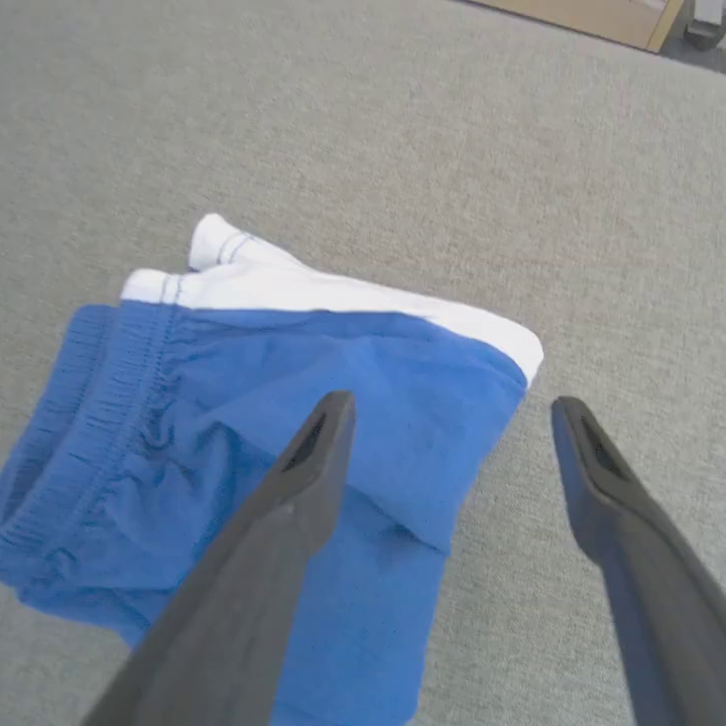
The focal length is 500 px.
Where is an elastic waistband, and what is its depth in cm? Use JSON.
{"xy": [104, 379], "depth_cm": 16.7}
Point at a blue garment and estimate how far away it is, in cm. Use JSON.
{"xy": [189, 381], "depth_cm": 17.4}
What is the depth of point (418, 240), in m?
0.227
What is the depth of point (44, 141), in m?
0.234
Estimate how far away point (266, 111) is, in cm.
24.5
